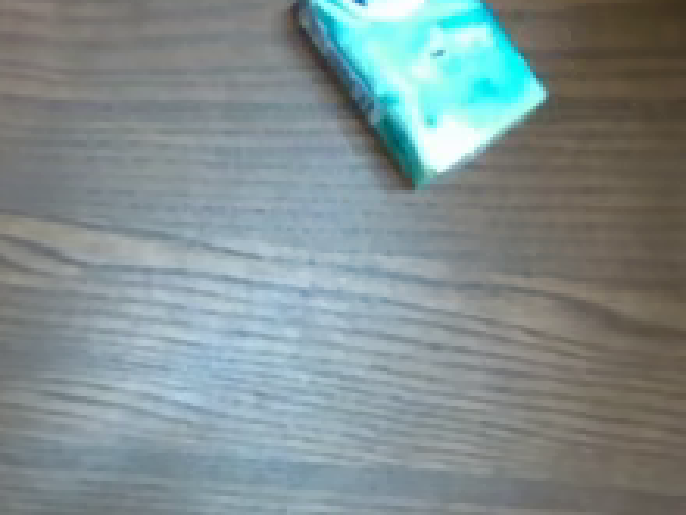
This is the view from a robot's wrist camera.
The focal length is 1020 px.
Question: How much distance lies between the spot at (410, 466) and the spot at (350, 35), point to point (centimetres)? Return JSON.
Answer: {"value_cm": 14.7}

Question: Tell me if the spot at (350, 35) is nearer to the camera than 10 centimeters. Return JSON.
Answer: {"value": false}

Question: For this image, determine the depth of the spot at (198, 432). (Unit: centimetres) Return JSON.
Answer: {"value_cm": 33.1}

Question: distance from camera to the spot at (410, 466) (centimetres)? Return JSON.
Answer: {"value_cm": 34.9}

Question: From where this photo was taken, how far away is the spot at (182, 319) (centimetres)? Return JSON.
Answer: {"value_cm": 33.4}

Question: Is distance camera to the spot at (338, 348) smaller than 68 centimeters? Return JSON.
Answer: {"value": true}

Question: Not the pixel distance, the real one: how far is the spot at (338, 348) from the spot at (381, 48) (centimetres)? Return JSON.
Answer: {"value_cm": 10.2}

